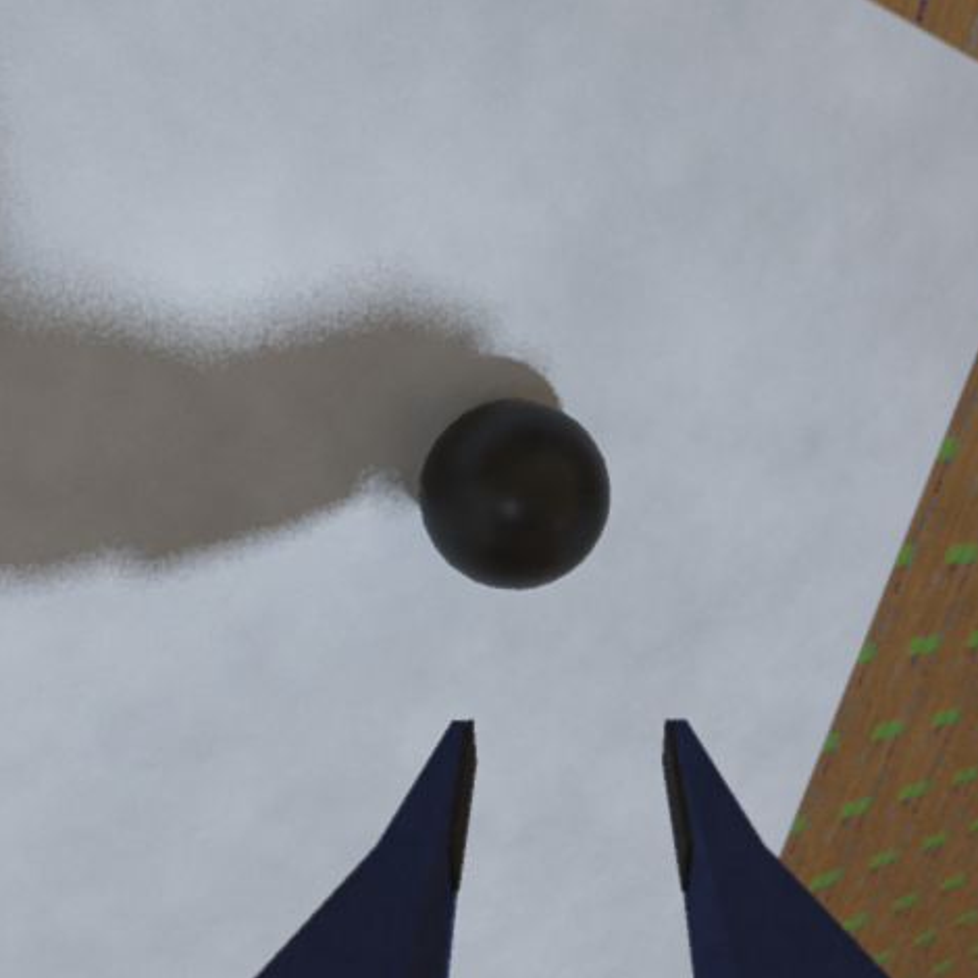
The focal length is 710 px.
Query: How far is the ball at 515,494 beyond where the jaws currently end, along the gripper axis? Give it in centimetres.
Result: ~5.6 cm
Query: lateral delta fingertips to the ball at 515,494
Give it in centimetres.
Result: Left by 1.4 cm
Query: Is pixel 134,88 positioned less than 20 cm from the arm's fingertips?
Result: Yep
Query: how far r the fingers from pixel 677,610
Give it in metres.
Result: ~0.169 m
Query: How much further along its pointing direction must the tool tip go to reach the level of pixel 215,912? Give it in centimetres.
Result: ~5.2 cm
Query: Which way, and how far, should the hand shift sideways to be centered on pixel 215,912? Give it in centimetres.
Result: Left by 12.5 cm
